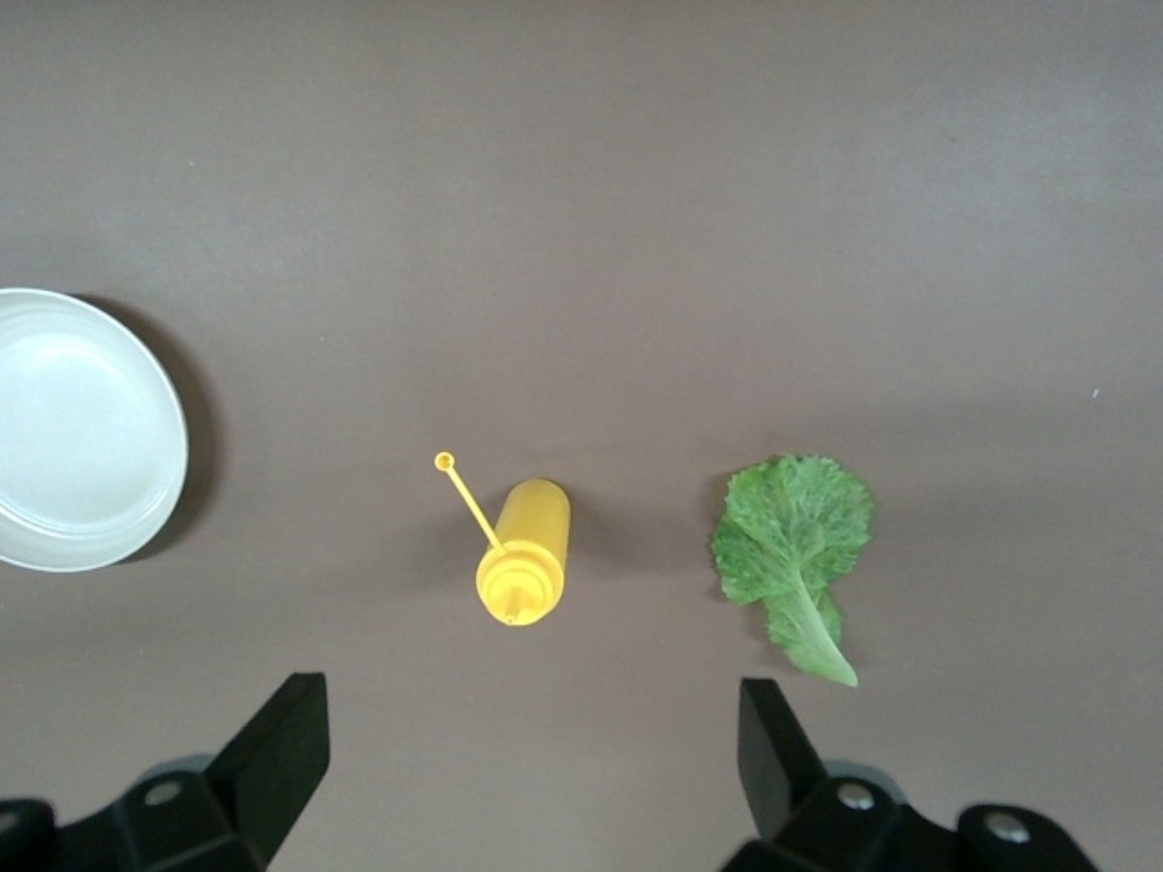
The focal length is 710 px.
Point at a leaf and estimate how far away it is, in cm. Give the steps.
Pixel: (793, 525)
Edges: (781, 648), (798, 458)
Apparent size = √((798 − 781)² + (648 − 458)²) = 191 px
Real size ≈ 13.9 cm
Distance from the camera = focal length × real size ÷ apparent size = 710 × 13.9 ÷ 191 = 51.7 cm
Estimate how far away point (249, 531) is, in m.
0.520
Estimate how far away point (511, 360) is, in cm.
49.5
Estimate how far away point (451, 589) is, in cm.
52.8
